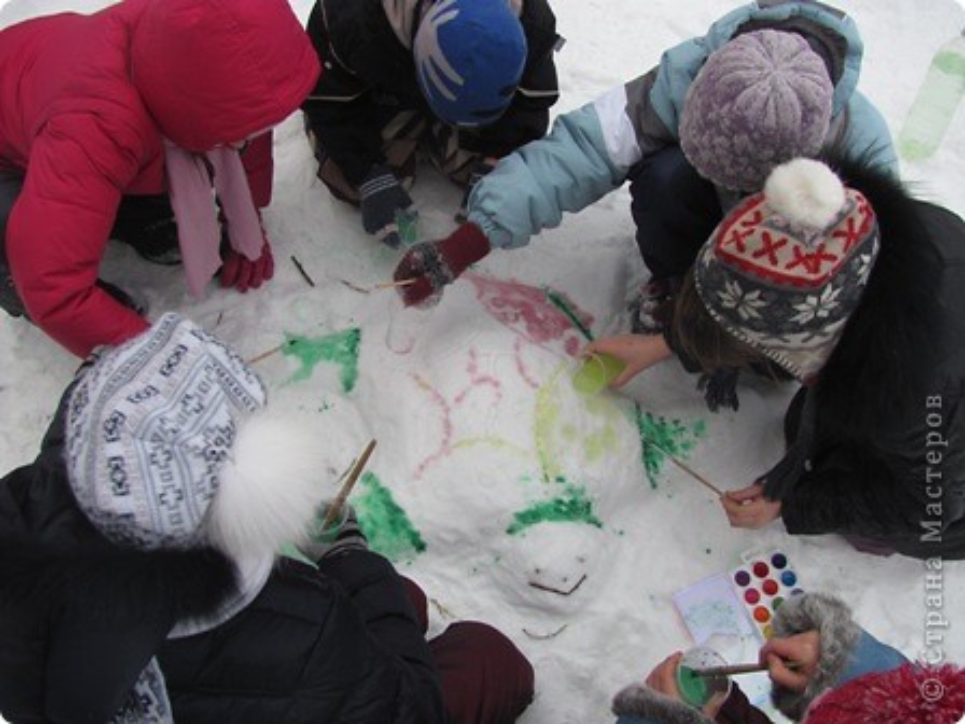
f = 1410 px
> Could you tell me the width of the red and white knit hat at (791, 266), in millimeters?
Best guess: 213 millimeters.
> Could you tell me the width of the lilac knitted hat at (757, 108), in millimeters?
Best guess: 194 millimeters.
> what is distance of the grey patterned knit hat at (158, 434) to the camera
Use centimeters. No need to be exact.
Maybe 135 centimeters.
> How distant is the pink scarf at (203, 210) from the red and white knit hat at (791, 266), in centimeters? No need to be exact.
approx 86 centimeters
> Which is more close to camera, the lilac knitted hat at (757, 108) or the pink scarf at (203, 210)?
The lilac knitted hat is in front.
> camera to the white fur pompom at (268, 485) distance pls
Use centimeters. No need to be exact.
Looks like 139 centimeters.
